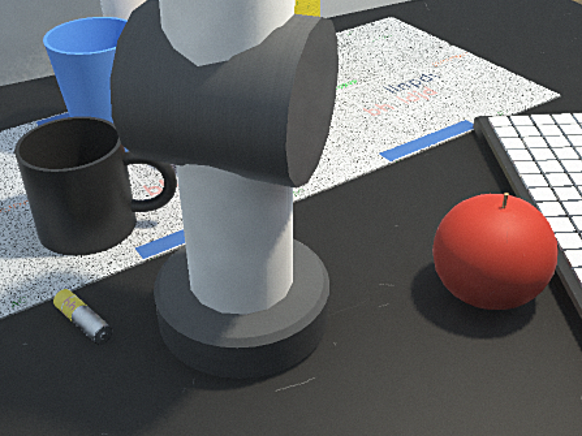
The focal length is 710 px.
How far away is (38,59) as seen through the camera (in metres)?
0.977

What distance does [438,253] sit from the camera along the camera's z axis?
0.467 meters

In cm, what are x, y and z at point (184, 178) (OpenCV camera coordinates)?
(-5.9, -2.1, 38.6)

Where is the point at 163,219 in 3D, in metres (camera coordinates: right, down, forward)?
(-0.102, 0.001, 0.561)

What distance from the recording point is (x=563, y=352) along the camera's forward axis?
0.453 metres

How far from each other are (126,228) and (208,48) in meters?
0.242

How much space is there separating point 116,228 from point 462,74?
420 mm

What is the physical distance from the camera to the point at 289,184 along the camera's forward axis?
1.183 ft

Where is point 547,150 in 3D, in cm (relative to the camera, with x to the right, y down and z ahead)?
(21.3, -5.6, 60.9)

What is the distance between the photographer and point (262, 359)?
16.62 inches

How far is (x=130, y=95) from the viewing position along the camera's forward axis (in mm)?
348

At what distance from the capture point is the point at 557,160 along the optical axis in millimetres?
601

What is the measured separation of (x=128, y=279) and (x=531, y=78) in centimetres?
48.2

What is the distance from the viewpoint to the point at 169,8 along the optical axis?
33.1 centimetres

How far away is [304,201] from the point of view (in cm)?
58.4
